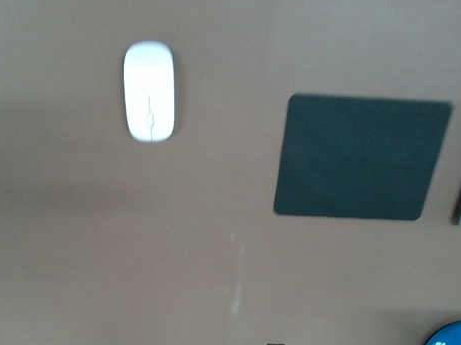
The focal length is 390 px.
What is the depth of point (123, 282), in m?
0.57
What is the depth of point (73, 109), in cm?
47.8
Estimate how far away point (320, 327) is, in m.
0.60
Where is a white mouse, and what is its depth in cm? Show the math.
Position in the image: (148, 69)
Edges: (149, 41), (149, 142)
Apparent span = 142 - 41 = 101 px
Real span ≈ 11.4 cm
Depth = focal length * real span / apparent span = 390 * 11.4 / 101 = 44.0 cm
